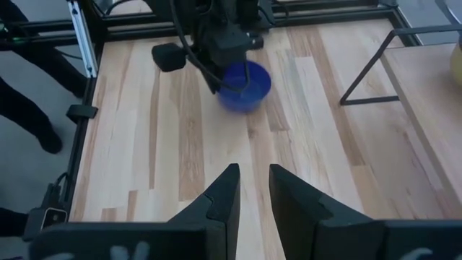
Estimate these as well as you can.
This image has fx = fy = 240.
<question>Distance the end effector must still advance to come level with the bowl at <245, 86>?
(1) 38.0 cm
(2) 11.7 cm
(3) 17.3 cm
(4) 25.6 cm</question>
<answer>1</answer>
